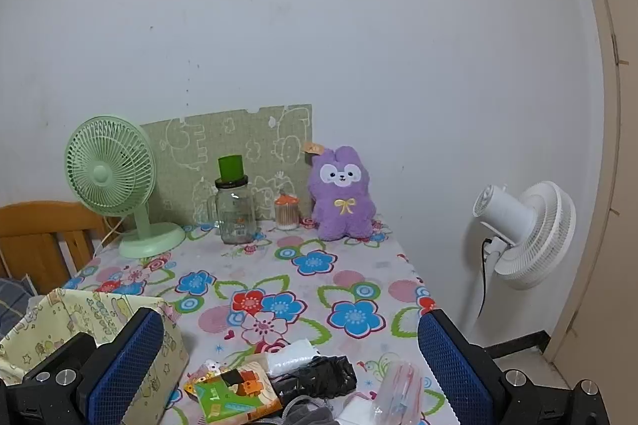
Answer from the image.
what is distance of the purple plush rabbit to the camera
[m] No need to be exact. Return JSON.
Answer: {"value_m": 0.66}
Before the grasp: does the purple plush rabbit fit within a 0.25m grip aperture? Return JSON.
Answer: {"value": true}
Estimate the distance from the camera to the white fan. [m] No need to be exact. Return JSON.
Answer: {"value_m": 0.58}
